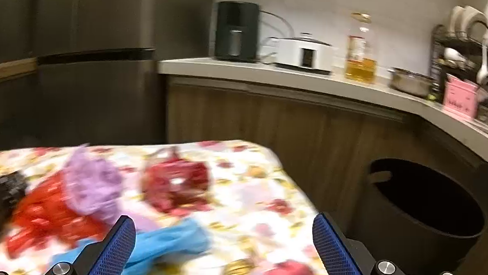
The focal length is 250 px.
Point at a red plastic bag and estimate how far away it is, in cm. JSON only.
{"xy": [173, 184], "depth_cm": 32.3}
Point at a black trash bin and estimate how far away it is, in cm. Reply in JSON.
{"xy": [392, 215], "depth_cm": 23.8}
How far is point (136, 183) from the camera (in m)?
0.379
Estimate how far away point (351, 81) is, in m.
0.841
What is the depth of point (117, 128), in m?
0.928
